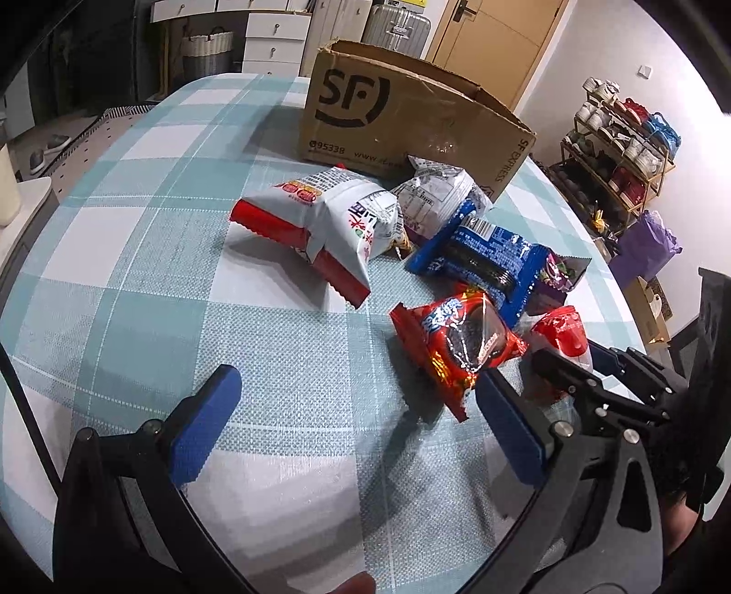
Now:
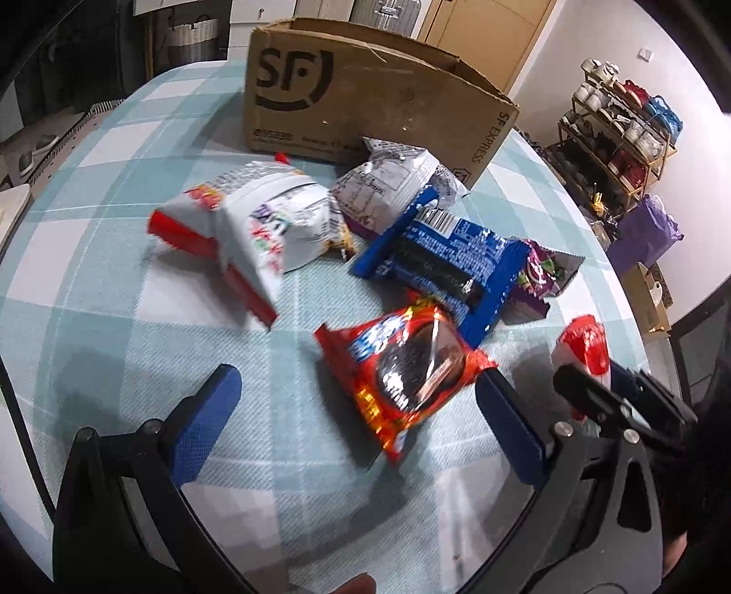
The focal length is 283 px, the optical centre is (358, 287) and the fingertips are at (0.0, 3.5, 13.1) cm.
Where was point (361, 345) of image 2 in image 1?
[432, 320]
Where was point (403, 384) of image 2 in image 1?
[466, 350]
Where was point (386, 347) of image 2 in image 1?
[451, 322]
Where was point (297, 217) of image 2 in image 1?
[381, 215]
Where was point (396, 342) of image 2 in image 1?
[457, 318]
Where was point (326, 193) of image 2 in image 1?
[394, 199]
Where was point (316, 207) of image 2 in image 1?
[391, 210]
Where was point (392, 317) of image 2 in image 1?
[452, 299]
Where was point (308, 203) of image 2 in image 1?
[385, 205]
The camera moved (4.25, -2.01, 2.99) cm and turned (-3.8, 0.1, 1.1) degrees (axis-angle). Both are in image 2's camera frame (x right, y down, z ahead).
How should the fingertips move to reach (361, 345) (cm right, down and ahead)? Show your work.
Match in image 1: (432, 320)
Lens distortion: small
Corrected for the turn = (432, 320) rotated by (3.8, -0.1, -1.1) degrees = (432, 300)
Shift in x = 432 - 361 = 71 px
Pixels from centre = 432 - 358 = 74 px
Depth = (focal length * move right - pixels from centre * move ahead) / shift = (283 * 4.25 - 74 * 2.99) / 71 = (1202.75 - 221.26) / 71 = 981.49 / 71 = 13.8 cm
Right of the camera = (x - centre x) * depth / focal length = (361 - 358) * 13.8 / 283 = 0.1 cm
Down from the camera = (y - centre y) * depth / focal length = (345 - 287) * 13.8 / 283 = 2.8 cm
Offset = (right, down, depth) - fingertips = (0.1, 2.8, 13.8) - (0.0, 3.5, 13.1) = (0.1, -0.7, 0.7) cm
Between the fingers? maybe
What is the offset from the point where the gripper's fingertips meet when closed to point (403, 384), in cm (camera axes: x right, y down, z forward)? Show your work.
Match in image 1: (466, 350)
Lens distortion: too large to triangulate
Depth ~ 12.6 cm
Right of the camera ~ 2.1 cm
Down from the camera ~ 4.5 cm
Offset = (right, down, depth) - fingertips = (2.1, 4.5, 12.6) - (0.0, 3.5, 13.1) = (2.1, 1.0, -0.5) cm
Between the fingers? maybe
